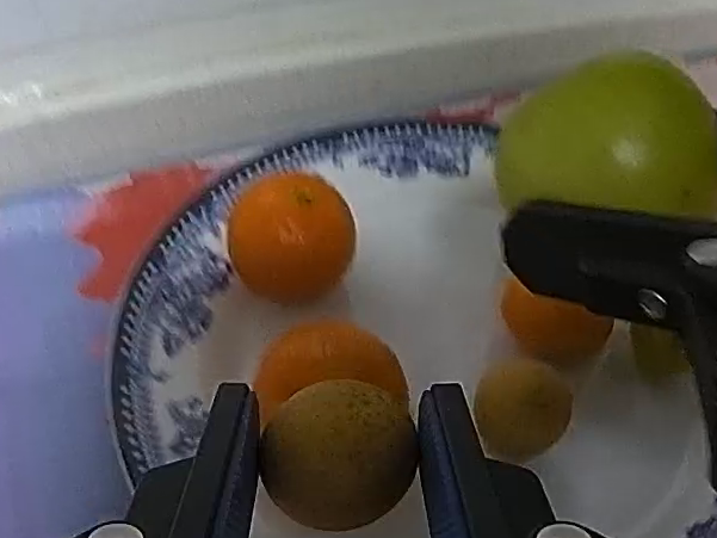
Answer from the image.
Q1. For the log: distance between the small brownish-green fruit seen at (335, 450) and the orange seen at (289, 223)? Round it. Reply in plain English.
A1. I'd say 12 centimetres.

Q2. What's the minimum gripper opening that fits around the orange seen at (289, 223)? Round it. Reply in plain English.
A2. About 4 centimetres.

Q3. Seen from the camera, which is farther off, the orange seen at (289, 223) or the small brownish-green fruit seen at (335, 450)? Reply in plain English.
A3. The more distant is the orange.

